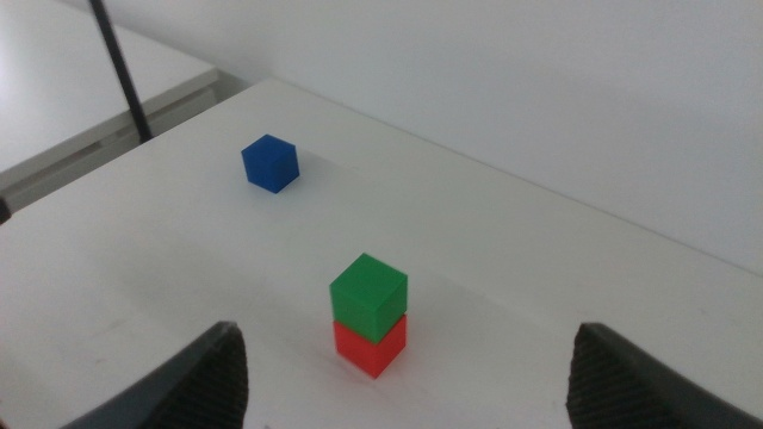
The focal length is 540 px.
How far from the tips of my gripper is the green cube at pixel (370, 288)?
34.9 centimeters
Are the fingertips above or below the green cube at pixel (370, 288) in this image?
below
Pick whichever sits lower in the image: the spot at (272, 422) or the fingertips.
the spot at (272, 422)
